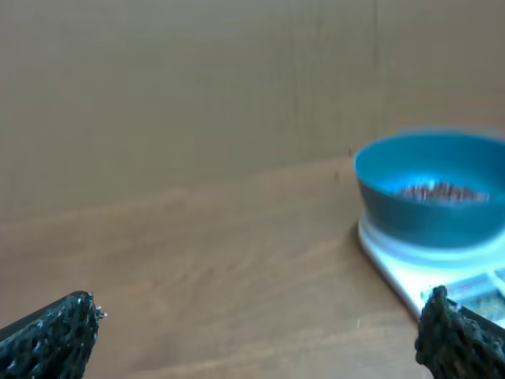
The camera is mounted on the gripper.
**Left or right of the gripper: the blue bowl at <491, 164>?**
Right.

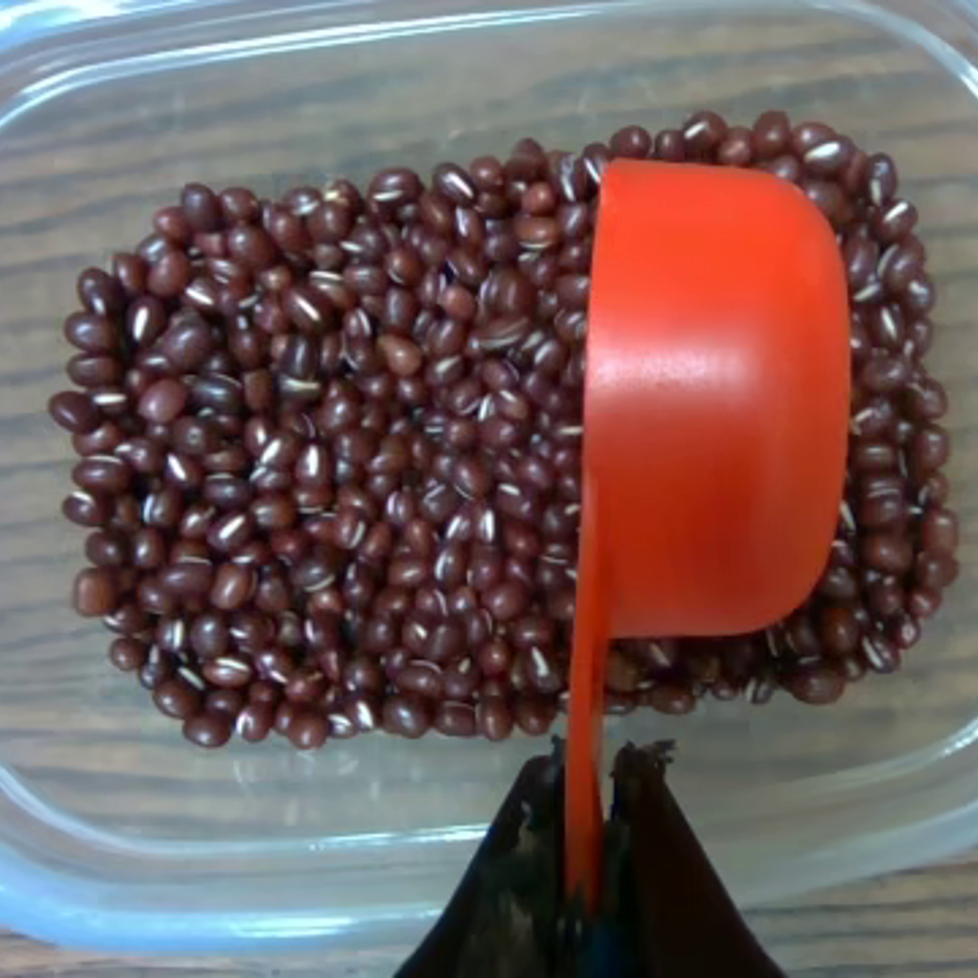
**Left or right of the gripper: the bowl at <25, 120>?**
Left.

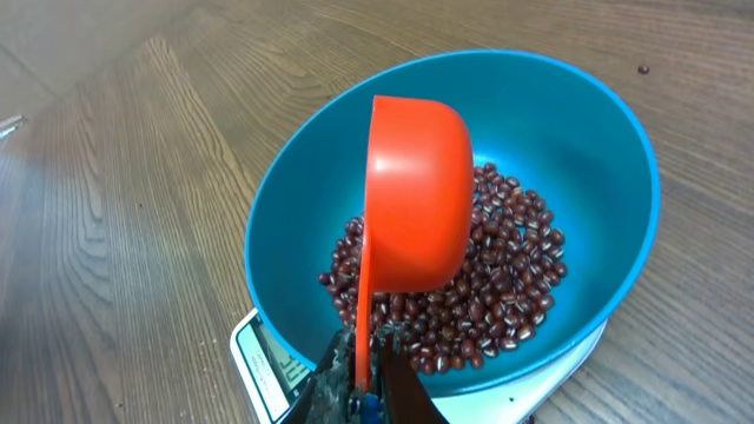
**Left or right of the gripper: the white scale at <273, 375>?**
Left.

